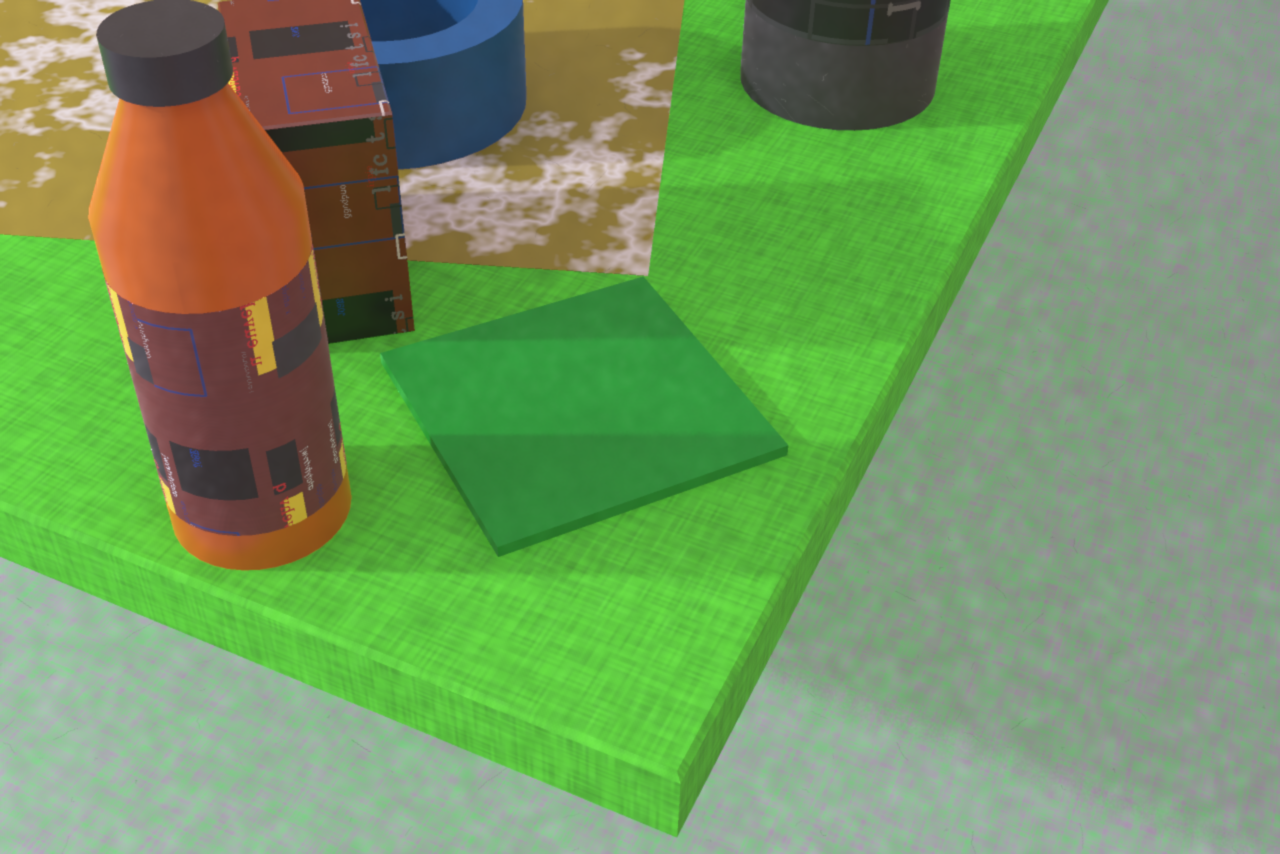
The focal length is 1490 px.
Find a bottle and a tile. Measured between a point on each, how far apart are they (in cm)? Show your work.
Bottle: at (216, 296), depth ≈ 38.1 cm
Tile: at (577, 412), depth ≈ 49.7 cm
Offset across the image ≈ 9.2 cm
Depth offset = 49.7 - 38.1 = 11.6 cm
Distance = √(offset across the image² + depth offset²) = √(9.2² + 11.6²) = 14.8 cm
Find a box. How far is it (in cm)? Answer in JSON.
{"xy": [332, 149], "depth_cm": 47.7}
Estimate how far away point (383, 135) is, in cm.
47.9
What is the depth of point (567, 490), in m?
0.47
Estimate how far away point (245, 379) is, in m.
0.40
